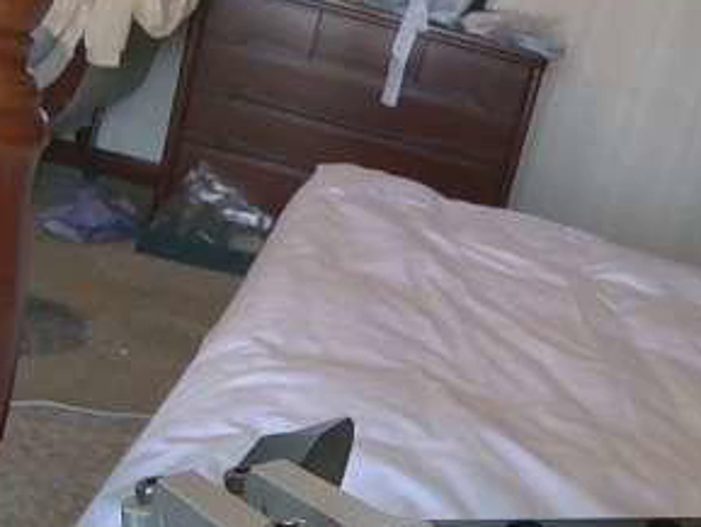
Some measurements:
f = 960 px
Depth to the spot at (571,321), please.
The picture puts the spot at (571,321) at a depth of 1.26 metres.
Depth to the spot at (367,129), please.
The picture puts the spot at (367,129) at a depth of 3.27 metres.
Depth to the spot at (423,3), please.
The picture puts the spot at (423,3) at a depth of 3.11 metres.
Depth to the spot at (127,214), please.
The picture puts the spot at (127,214) at a depth of 3.18 metres.
